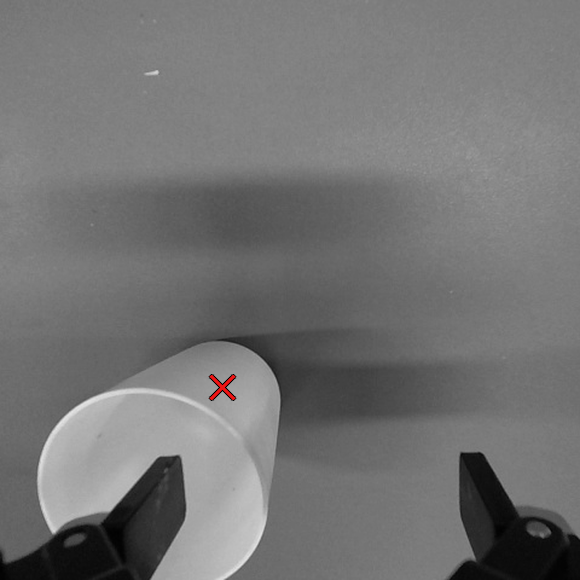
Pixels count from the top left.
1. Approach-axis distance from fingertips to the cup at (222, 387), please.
Something like 5 mm.
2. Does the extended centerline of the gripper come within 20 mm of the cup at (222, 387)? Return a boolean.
False
